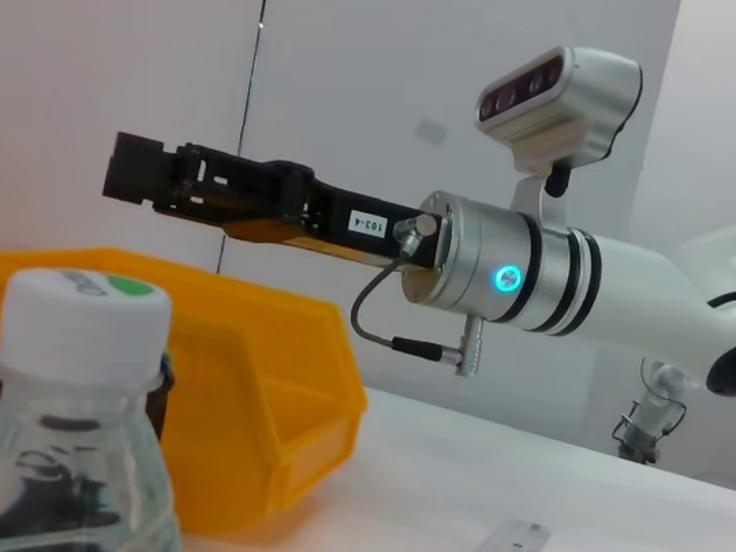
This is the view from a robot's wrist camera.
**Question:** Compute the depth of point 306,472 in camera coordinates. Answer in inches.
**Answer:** approx. 18.2 inches

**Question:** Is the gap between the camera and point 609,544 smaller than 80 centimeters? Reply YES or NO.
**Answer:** YES

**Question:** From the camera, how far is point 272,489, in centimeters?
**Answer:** approx. 42.1 centimeters

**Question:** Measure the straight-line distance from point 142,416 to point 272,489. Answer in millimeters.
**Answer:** approx. 258 millimeters

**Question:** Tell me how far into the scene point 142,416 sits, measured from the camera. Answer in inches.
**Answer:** approx. 6.9 inches

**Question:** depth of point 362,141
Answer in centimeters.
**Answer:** approx. 84.7 centimeters

